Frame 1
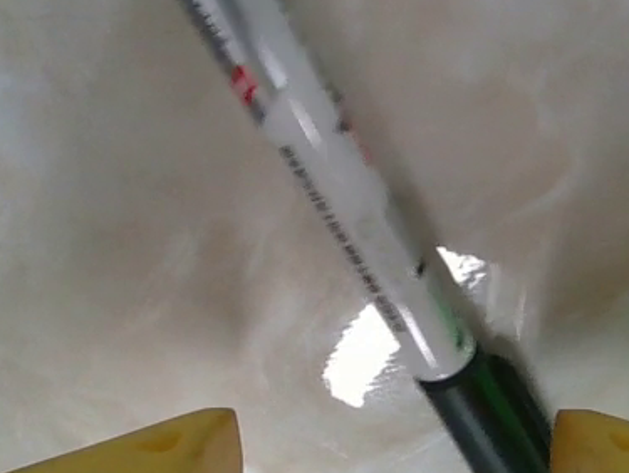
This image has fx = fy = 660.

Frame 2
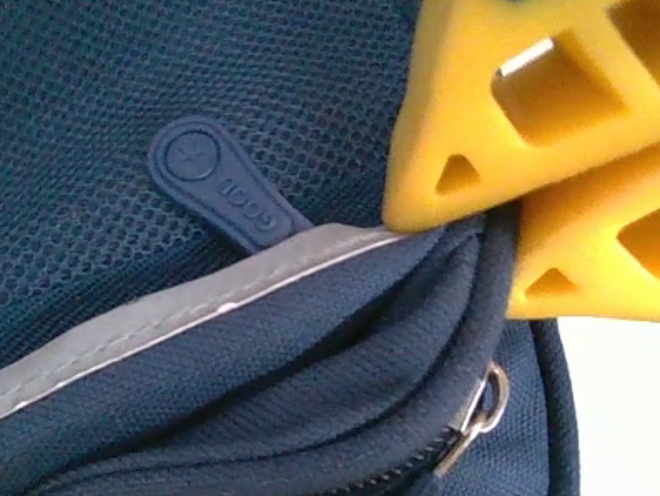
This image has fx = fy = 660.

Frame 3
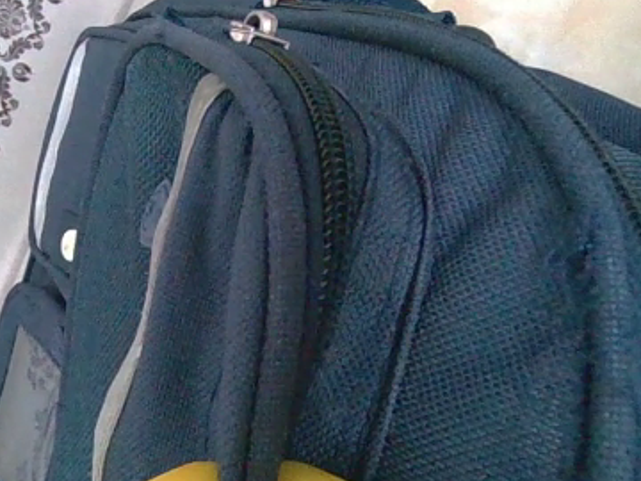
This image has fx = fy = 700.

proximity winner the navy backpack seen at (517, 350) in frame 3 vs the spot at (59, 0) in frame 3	The navy backpack seen at (517, 350) in frame 3
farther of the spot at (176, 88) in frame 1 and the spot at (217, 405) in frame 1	The spot at (217, 405) in frame 1
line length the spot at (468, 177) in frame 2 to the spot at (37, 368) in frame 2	2 in
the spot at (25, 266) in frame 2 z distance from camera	4 in
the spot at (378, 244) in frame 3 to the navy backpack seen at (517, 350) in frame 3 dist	1 in
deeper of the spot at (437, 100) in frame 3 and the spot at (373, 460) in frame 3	The spot at (437, 100) in frame 3
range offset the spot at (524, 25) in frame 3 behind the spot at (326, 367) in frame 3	10 in
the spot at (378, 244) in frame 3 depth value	4 in
